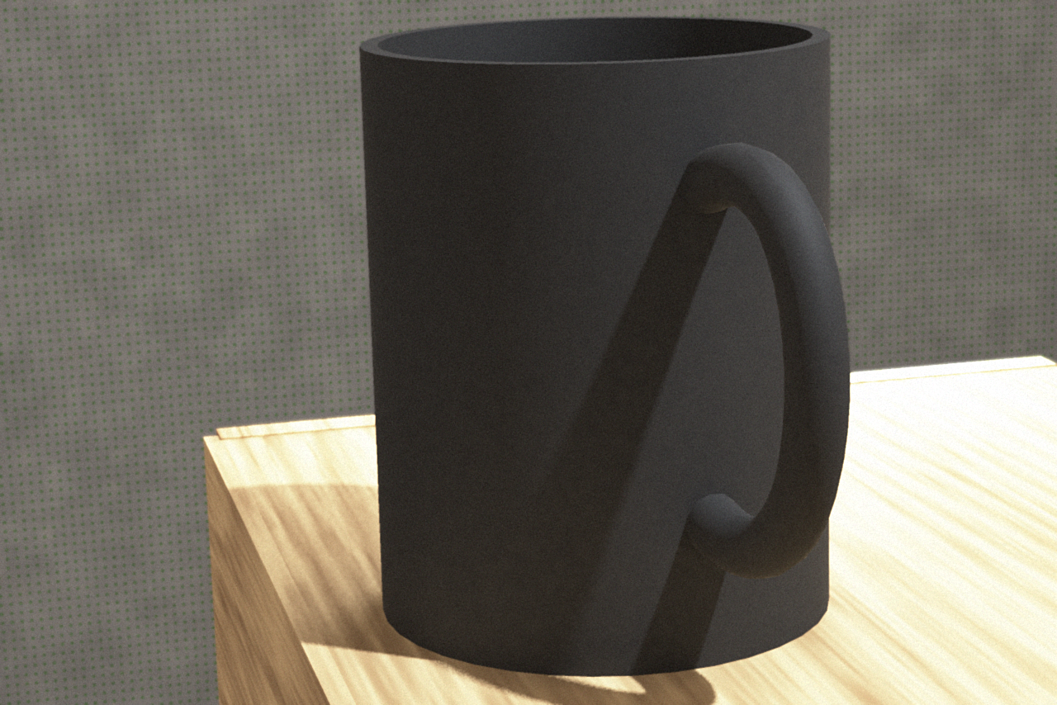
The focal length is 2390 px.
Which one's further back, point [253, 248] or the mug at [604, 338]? point [253, 248]
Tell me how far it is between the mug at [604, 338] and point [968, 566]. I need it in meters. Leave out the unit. 0.103
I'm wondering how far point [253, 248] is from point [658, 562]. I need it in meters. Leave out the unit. 2.548
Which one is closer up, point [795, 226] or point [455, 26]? point [795, 226]
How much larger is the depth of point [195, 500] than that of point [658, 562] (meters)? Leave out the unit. 2.567
